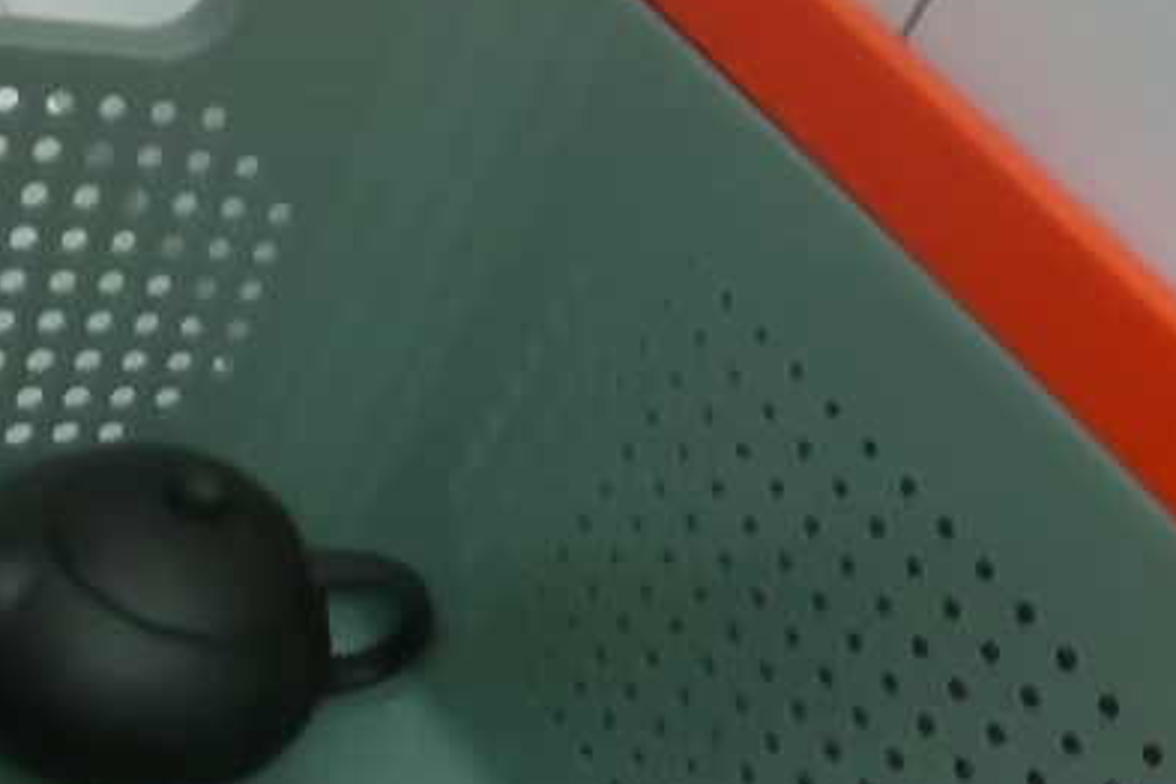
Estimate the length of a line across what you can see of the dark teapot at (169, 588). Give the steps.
Real size ≈ 7.3 cm
Edge pixels: (115, 447), (241, 776)
Size in pixels = sqrt((241 - 115)^2 + (776 - 447)^2) = 352 px
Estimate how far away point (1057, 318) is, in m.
0.292
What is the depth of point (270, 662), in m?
0.353
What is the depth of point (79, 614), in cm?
33.9
